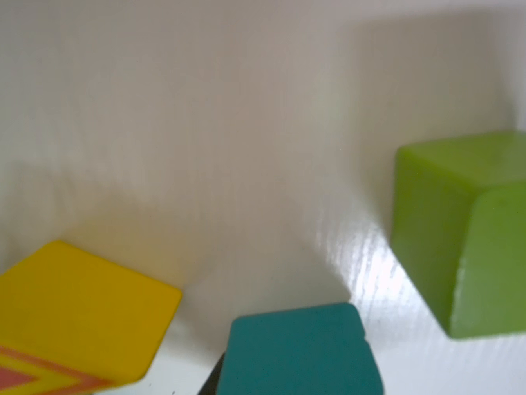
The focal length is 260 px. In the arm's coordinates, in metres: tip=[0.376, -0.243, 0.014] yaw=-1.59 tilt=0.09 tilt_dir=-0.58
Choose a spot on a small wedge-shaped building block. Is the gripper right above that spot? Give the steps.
Small wedge-shaped building block: at (297, 360)
Going straight down, the gripper lands at: (286, 362)
Offset right in the image ≈ 0.002 m
Offset up in the image ≈ 0.023 m
Image right, in the arm's axes = (cos(yaw), sin(yaw)) = (cos(-1.59), sin(-1.59)) = (-0.019, -1.000)
Image up, in the arm's axes = (-sin(yaw), cos(yaw)) = (1.000, -0.019)
Move = offset right × image right + offset up × image up = 0.002 × (-0.019, -1.000) + 0.023 × (1.000, -0.019) = (0.023, -0.002) m
Target = tip + move = (0.376, -0.243) + (0.023, -0.002) = (0.399, -0.245) m
Length of the move = √(0.023² + (-0.002)²) = 0.023 m
Lined up (within 0.02 m)? 0.023 ≥ 0.02, so no
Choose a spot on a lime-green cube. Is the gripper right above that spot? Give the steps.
Lime-green cube: at (520, 235)
Going straight down, the gripper lands at: (286, 362)
Offset right in the image ≈ 0.037 m
Offset up in the image ≈ 0.064 m
Image right, in the arm's axes = (cos(yaw), sin(yaw)) = (cos(-1.59), sin(-1.59)) = (-0.019, -1.000)
Image up, in the arm's axes = (-sin(yaw), cos(yaw)) = (1.000, -0.019)
Move = offset right × image right + offset up × image up = 0.037 × (-0.019, -1.000) + 0.064 × (1.000, -0.019) = (0.063, -0.038) m
Target = tip + move = (0.376, -0.243) + (0.063, -0.038) = (0.439, -0.281) m
Length of the move = √(0.063² + (-0.038)²) = 0.074 m
Lined up (within 0.02 m)? 0.074 ≥ 0.02, so no
